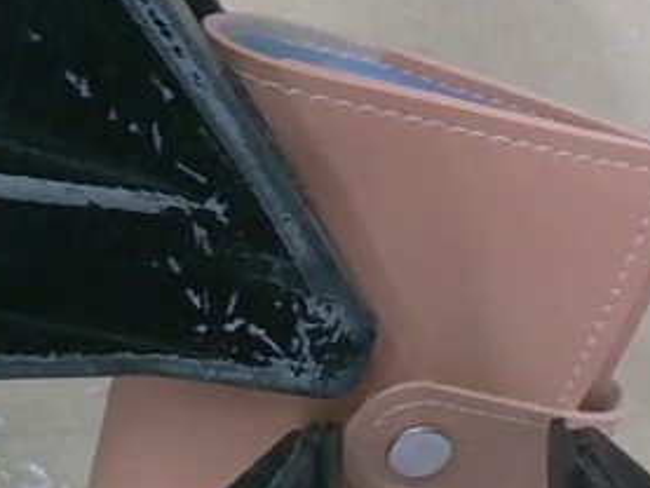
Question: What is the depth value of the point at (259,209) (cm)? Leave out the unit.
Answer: 12

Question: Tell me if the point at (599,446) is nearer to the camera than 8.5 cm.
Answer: No

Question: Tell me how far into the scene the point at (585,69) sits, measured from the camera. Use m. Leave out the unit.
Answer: 0.24

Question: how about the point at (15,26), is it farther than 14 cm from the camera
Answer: No

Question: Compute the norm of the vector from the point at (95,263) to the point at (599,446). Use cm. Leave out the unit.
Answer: 6

